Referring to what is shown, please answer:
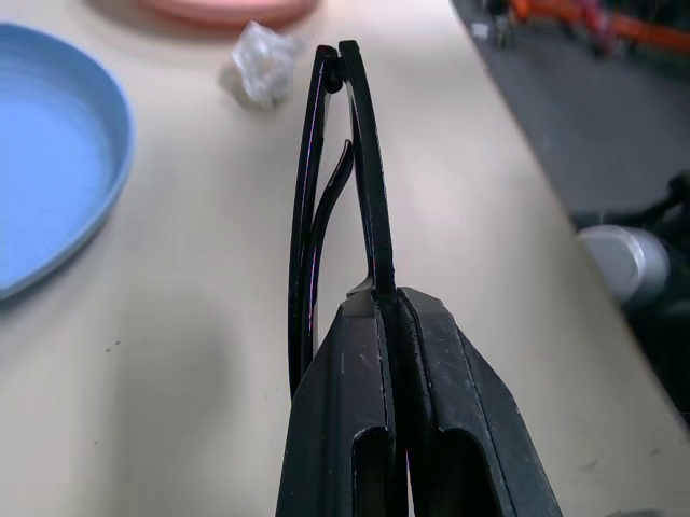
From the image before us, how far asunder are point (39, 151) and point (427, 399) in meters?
0.242

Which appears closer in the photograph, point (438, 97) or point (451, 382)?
point (451, 382)

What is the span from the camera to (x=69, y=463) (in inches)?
6.11

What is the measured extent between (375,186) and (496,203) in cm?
19.3

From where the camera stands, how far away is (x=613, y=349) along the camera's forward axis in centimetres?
23.2

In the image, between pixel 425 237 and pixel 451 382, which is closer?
pixel 451 382

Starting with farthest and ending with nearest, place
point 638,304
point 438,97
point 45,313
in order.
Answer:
point 638,304, point 438,97, point 45,313

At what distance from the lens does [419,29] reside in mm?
357

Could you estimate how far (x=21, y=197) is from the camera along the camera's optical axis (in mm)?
200

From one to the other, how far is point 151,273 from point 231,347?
5.3 centimetres

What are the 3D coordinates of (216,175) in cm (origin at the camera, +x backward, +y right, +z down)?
(-23.5, -7.4, -4.8)

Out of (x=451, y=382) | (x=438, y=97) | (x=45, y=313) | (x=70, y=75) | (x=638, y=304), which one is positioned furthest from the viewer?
(x=638, y=304)

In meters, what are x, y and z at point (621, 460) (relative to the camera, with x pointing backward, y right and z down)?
(-0.198, 0.129, 0.095)

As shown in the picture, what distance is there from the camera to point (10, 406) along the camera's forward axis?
0.161 m

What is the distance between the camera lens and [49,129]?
0.222 m

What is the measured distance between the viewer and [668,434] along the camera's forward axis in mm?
212

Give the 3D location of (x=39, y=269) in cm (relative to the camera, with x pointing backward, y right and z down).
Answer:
(-16.9, -12.6, 0.4)

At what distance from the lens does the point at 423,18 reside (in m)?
0.368

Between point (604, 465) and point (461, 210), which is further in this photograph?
point (461, 210)

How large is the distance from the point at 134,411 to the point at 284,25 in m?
0.284

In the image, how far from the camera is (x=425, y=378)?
6.5 centimetres

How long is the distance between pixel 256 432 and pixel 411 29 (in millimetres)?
335

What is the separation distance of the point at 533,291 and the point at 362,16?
0.857 feet
